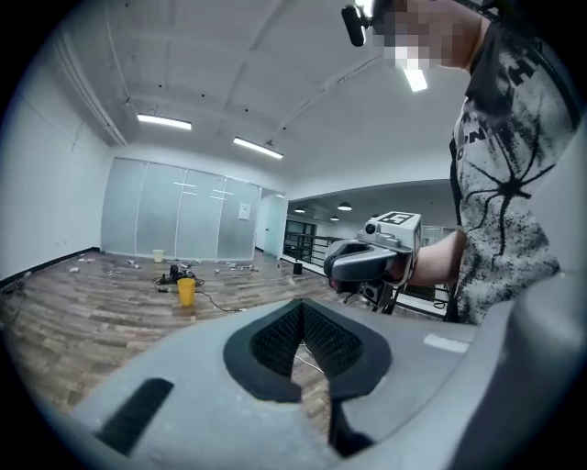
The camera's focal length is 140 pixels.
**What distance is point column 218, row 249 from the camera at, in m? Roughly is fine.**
Maybe 3.59m.

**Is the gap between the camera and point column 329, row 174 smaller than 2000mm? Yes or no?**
no

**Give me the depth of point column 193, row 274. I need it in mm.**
Somewhere near 2063mm.

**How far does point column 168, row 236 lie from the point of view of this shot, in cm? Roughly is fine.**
Looks like 276cm.

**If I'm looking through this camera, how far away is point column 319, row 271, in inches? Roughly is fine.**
142in from the camera.

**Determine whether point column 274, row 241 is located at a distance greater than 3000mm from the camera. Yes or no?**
yes

